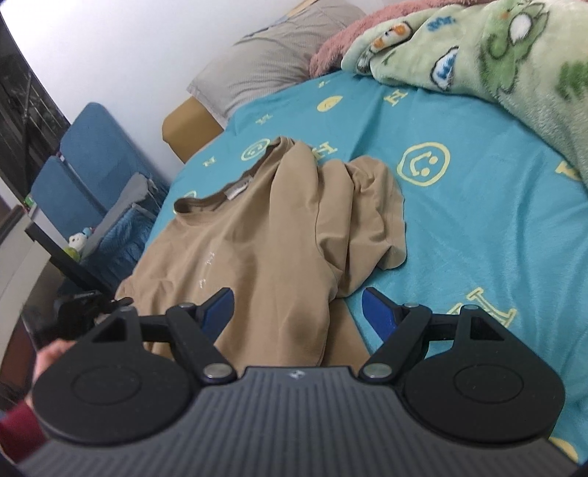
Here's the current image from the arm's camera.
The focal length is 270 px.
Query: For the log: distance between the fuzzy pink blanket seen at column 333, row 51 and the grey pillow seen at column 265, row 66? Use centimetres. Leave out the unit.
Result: 23.9
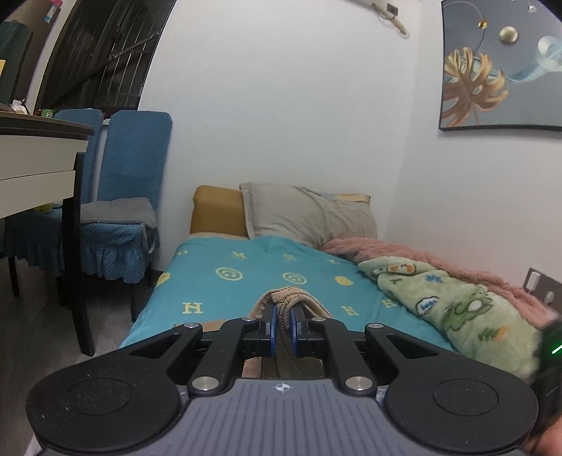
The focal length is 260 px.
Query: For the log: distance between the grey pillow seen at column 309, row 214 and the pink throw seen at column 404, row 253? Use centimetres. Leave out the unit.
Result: 44.3
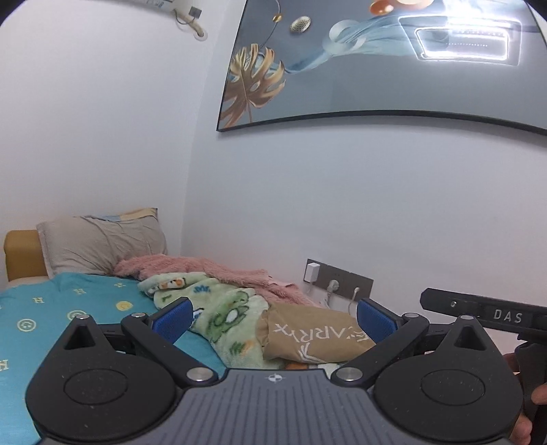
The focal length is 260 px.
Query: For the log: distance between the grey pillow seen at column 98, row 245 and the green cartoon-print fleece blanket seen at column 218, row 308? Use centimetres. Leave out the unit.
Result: 75.2
